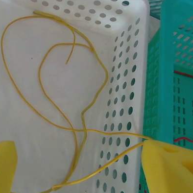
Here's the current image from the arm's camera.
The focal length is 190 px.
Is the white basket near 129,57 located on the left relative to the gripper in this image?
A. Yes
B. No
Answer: B. No
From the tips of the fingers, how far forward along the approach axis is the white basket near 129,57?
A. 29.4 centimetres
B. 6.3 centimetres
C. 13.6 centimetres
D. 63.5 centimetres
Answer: C. 13.6 centimetres
